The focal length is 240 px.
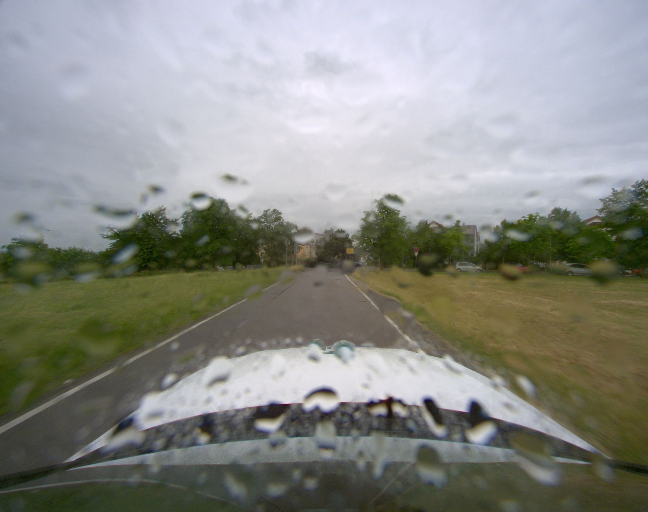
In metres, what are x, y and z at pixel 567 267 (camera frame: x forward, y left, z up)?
(29.04, -28.64, -1.54)

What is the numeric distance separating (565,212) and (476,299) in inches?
1851

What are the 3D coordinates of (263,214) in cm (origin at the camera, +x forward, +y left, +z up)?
(3851, 1033, 623)

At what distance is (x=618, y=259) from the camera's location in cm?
3809

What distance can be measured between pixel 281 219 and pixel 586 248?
38.3 meters

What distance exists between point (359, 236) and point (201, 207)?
69.0 ft

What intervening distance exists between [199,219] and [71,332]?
1247 inches

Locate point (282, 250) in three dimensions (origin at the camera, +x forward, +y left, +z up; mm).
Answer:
(37788, 7212, 581)

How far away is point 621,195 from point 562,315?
117 ft

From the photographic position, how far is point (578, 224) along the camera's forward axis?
35.8m

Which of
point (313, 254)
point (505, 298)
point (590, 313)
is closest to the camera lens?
point (590, 313)

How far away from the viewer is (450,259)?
147 feet

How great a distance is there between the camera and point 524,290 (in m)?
11.3

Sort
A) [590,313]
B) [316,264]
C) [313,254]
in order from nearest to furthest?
[590,313] → [316,264] → [313,254]

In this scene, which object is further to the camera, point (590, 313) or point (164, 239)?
point (164, 239)

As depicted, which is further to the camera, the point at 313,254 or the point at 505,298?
the point at 313,254

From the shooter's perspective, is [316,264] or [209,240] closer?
[209,240]

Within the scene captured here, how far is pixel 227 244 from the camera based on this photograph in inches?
1307

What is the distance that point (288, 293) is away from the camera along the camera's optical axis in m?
9.99

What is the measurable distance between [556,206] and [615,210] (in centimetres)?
1607

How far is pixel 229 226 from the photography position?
33.2 meters

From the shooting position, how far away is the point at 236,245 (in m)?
39.7

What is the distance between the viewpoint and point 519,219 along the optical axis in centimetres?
2904
